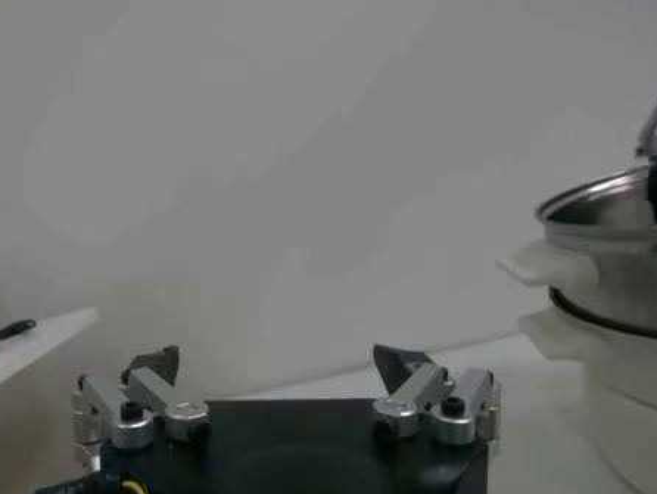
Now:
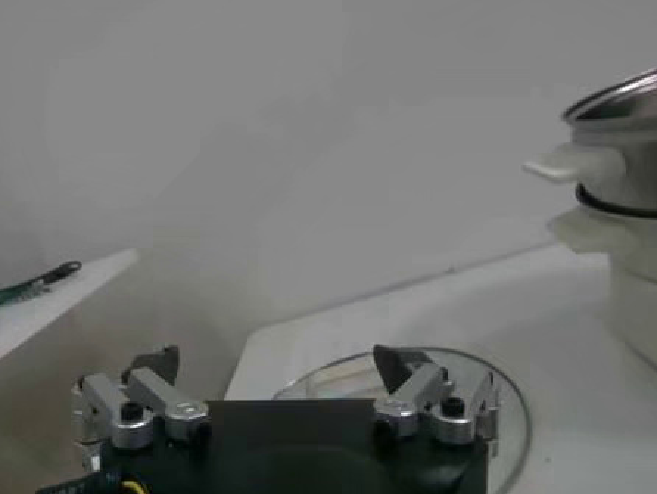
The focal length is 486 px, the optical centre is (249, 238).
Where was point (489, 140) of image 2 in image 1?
[466, 223]
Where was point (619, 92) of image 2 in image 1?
[592, 190]
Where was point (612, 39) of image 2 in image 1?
[585, 134]
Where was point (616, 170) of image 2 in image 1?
[589, 278]
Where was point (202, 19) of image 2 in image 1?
[186, 82]
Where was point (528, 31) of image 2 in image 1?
[505, 120]
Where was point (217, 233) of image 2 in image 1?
[185, 296]
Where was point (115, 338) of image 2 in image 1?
[69, 399]
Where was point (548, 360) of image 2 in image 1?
[519, 467]
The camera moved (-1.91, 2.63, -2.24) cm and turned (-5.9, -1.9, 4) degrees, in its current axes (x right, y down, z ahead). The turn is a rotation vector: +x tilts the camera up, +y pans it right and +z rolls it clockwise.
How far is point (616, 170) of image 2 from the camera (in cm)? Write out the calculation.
In image 1: (589, 278)
Lens distortion: small
Without the rotation = (589, 278) rotated by (5.9, 1.9, -4) degrees = (614, 203)
Parallax in y = 203 - 170 = 33 px
Pixels from centre = 203 - 238 = -35 px
Depth = (focal length * move down - pixels from centre * move ahead) / parallax = (486 * 2.63 - (-35) * (-2.24)) / 33 = (1278.18 - 78.4) / 33 = 1199.78 / 33 = 36.4 cm
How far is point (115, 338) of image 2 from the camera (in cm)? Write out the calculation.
In image 1: (69, 399)
Lens distortion: small
Without the rotation = (69, 399) rotated by (5.9, 1.9, -4) degrees = (101, 355)
Parallax in y = 355 - 338 = 17 px
Pixels from centre = 355 - 238 = 117 px
Depth = (focal length * move down - pixels from centre * move ahead) / parallax = (486 * 2.63 - 117 * (-2.24)) / 17 = (1278.18 - (-262.08)) / 17 = 1540.26 / 17 = 90.6 cm
